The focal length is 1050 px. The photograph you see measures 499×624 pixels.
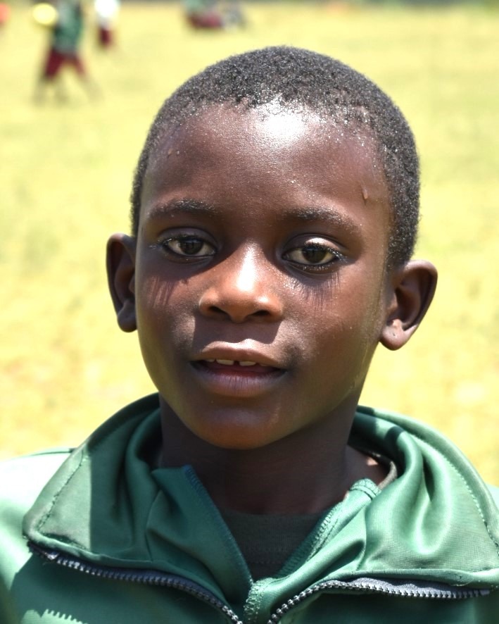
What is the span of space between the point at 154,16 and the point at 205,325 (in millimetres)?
33000

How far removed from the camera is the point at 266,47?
6.93ft

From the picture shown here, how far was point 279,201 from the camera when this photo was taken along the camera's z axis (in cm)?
176

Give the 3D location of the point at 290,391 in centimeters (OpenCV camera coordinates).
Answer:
(7, 13, 178)

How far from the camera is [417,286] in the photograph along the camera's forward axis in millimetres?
2064

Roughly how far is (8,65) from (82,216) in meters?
12.3

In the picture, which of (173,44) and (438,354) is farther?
(173,44)

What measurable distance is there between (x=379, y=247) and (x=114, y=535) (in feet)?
2.30

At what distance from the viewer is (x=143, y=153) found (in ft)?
6.81

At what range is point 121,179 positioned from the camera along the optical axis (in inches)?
344

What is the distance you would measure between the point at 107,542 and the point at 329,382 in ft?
1.58

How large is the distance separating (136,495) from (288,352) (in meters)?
0.42

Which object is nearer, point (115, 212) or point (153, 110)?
point (115, 212)

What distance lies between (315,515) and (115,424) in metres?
0.43

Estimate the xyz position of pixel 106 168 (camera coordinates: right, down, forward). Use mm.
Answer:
(-1259, -1262, 9250)

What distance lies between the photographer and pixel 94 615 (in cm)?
183

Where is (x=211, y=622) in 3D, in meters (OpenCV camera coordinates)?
(-0.07, 0.53, 1.80)

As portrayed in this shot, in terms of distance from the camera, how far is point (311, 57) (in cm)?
200

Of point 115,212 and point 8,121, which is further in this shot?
point 8,121

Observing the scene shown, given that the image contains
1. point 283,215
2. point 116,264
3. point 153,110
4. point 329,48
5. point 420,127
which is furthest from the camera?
point 329,48

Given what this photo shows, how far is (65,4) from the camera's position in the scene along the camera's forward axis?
13.6m

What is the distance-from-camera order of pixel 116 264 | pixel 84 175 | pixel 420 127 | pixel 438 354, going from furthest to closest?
pixel 420 127 > pixel 84 175 > pixel 438 354 > pixel 116 264

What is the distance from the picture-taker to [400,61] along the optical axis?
17.8 m
